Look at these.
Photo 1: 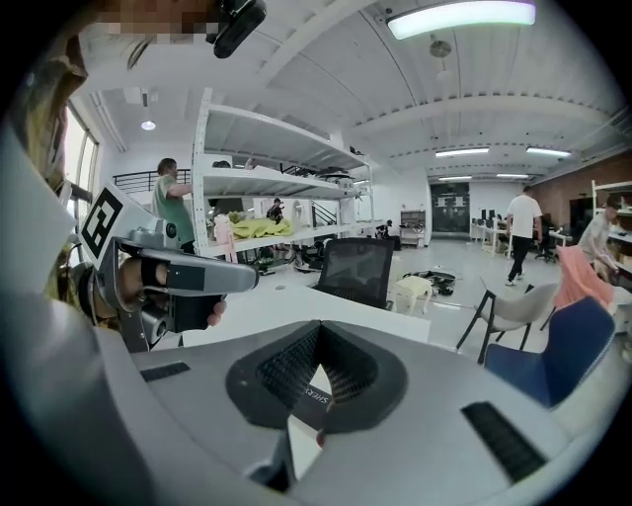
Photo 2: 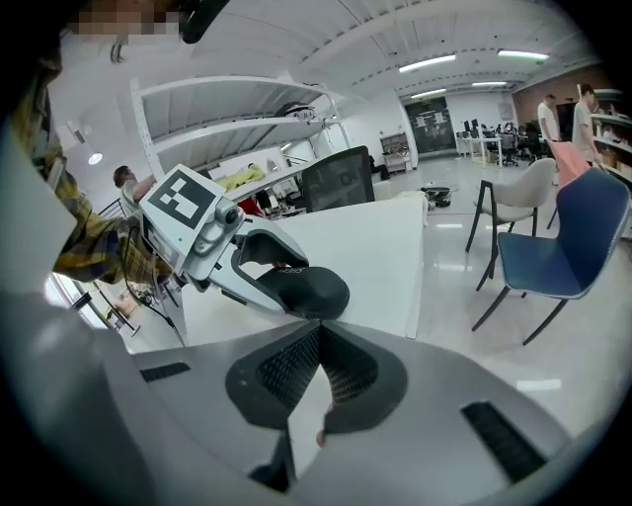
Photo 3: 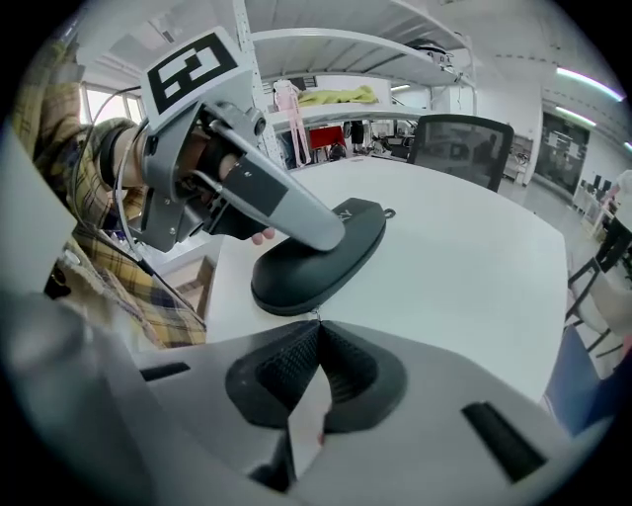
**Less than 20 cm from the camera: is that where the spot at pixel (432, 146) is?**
No

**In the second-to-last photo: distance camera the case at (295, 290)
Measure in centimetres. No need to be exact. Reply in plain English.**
It's about 16 cm away.

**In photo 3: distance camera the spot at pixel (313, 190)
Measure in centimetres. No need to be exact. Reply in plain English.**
Looks like 38 cm.

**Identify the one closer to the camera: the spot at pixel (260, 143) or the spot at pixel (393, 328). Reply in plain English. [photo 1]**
I'd say the spot at pixel (393, 328).

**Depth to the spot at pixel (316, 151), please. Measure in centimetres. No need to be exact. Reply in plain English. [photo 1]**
Its depth is about 143 cm.

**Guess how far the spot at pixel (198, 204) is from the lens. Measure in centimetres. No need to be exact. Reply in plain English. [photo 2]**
Roughly 12 cm.

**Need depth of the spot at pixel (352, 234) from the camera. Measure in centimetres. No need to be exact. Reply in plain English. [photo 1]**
Estimated at 240 cm.

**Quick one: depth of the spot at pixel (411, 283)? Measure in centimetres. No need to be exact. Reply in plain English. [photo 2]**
Roughly 17 cm from the viewpoint.

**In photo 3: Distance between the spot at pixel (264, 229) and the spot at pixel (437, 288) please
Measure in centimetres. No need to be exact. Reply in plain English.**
Roughly 20 cm.

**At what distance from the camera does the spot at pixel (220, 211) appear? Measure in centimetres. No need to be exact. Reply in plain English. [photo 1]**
160 cm.

